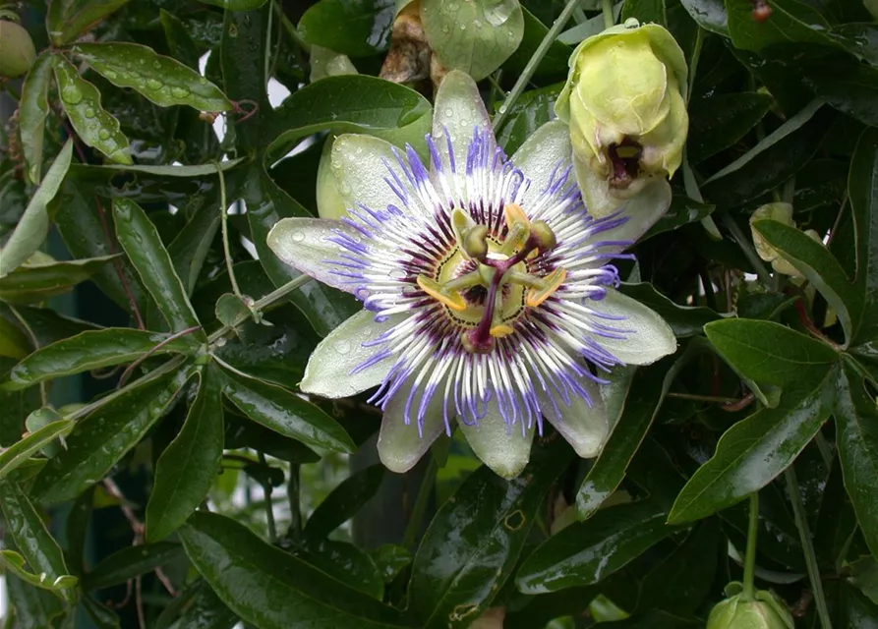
the yellow-green bud seen at (625, 112) how wide
Use centimetres. Format: JSON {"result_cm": 2.4}
the flower center how wide
Use centimetres. Format: JSON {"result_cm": 2.7}
the green leaf seen at (188, 460) how wide
Use centimetres. Format: JSON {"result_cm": 1.2}
What's the physical length of the yellow-green bud seen at (625, 112)? Use centimetres. Format: JSON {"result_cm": 3.5}
Sanity check: how long is the dark green leaf seen at (91, 353) really? Use centimetres. Format: JSON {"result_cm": 3.7}
In terms of depth, which comes first from the camera: the yellow-green bud seen at (625, 112) or the green leaf seen at (188, 460)? Format: JSON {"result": "yellow-green bud"}
The green stem seen at (226, 232) — depth? Use centimetres. Format: JSON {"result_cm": 32.1}
What's the end-to-end length of the green leaf seen at (188, 460)? Use centimetres. Format: JSON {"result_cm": 3.6}
